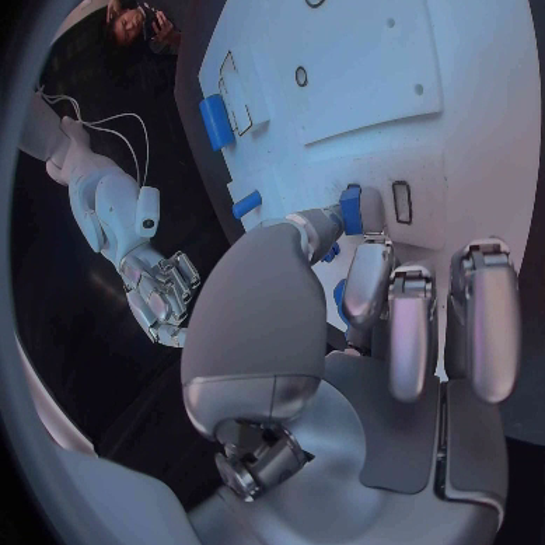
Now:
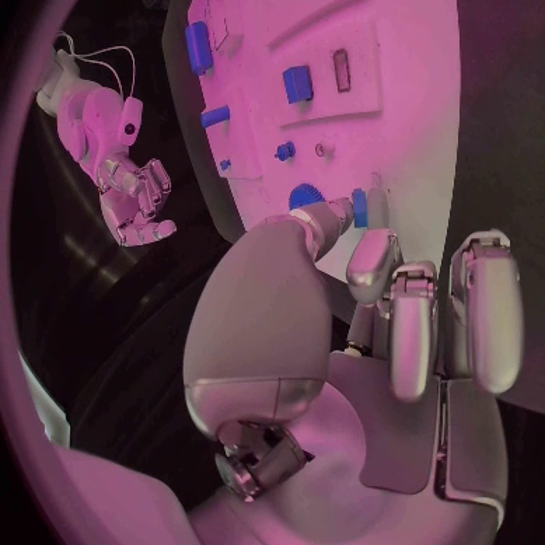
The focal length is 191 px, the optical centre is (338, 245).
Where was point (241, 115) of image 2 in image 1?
[274, 201]
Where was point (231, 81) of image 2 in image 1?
[259, 165]
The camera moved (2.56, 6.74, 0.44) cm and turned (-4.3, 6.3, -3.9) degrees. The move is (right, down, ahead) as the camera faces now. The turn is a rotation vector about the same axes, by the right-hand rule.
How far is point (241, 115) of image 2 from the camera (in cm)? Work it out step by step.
Same point in image 1: (274, 201)
Lens distortion: too large to triangulate
Depth by eye: about 19.5 cm
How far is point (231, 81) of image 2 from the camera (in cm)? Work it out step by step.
Same point in image 1: (259, 165)
Lens distortion: too large to triangulate
Depth by eye: about 18.1 cm
